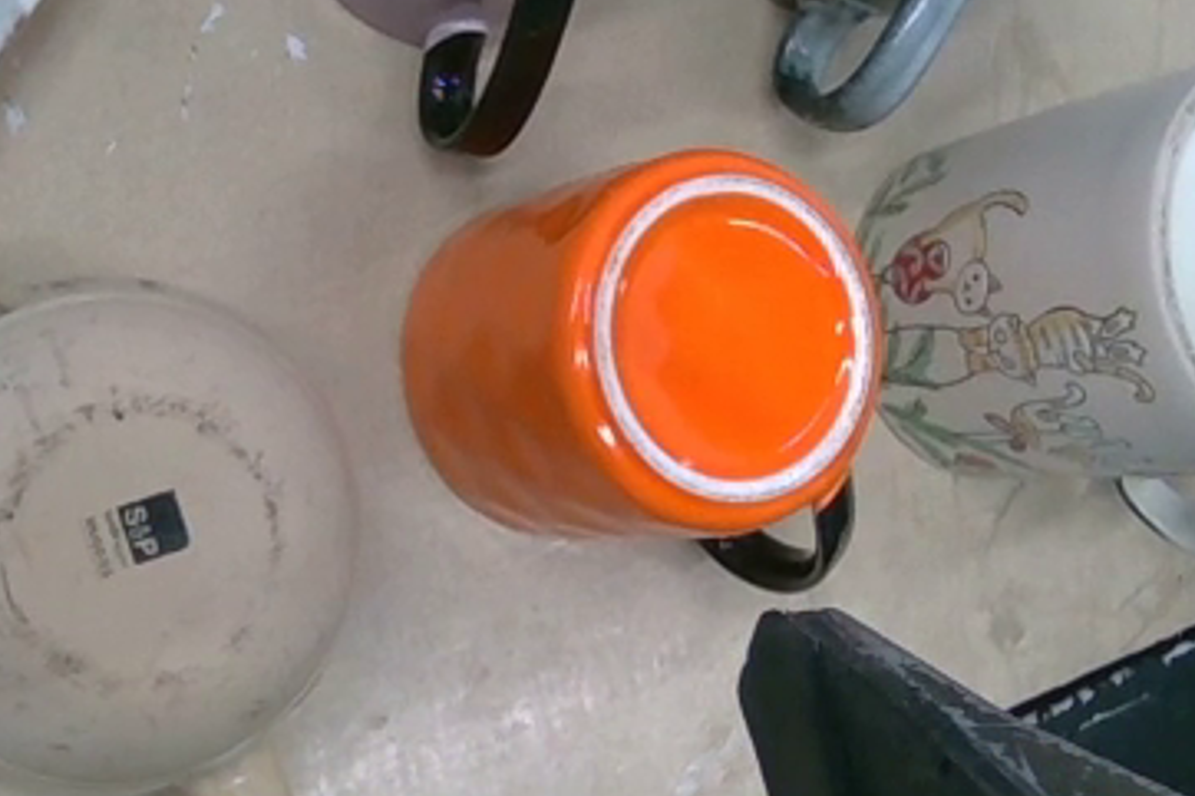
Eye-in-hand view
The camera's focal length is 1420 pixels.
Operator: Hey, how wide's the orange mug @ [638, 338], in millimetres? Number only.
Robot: 110
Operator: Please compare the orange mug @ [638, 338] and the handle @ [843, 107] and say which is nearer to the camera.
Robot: orange mug
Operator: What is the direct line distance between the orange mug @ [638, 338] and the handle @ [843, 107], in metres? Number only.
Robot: 0.12
